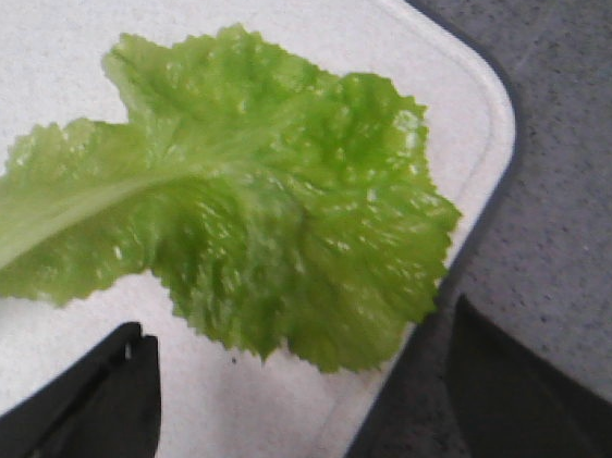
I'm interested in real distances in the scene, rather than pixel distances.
How far are pixel <451, 222> and pixel <268, 252> from each other?
Answer: roughly 0.061 m
Work out whether pixel <338, 160> or pixel <49, 396> is the more distant one.
Answer: pixel <338, 160>
Does the camera see pixel <451, 222> from a shorter distance than pixel <35, 235>? Write 1 for yes and 0 for no.
Answer: 0
Looking at this photo, what's the depth of pixel <22, 97>?
Answer: roughly 0.179 m
Say the depth of pixel <247, 38>.
Answer: roughly 0.197 m
From where this photo was taken, how far away is pixel <268, 252>?
Answer: roughly 0.160 m
